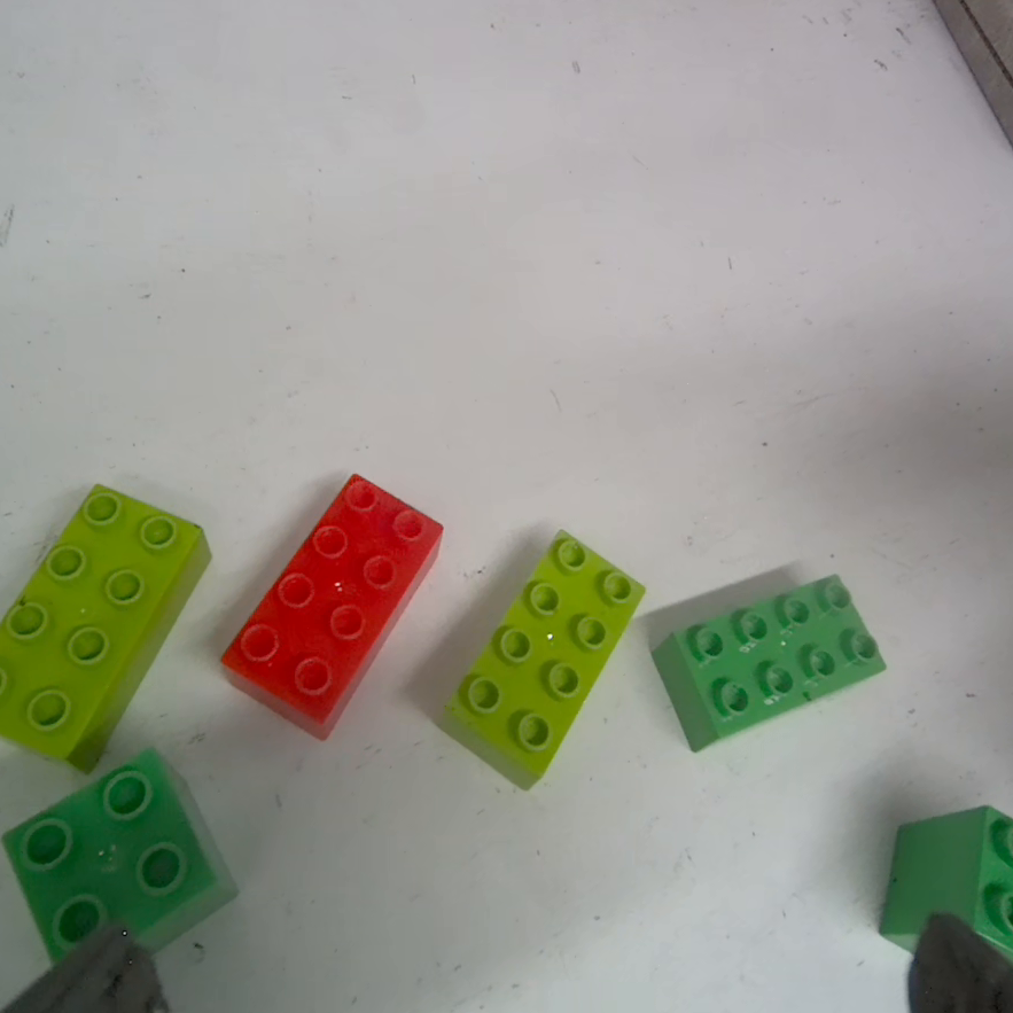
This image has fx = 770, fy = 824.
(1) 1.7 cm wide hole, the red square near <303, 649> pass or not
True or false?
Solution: False
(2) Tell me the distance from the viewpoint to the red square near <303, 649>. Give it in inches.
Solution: Close to 8.1 in.
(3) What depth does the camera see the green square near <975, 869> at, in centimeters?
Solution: Roughly 20.0 cm from the viewpoint.
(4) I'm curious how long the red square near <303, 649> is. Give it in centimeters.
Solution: 6.4 cm, roughly.
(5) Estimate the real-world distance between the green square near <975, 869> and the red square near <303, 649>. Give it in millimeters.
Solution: I get 184 mm.
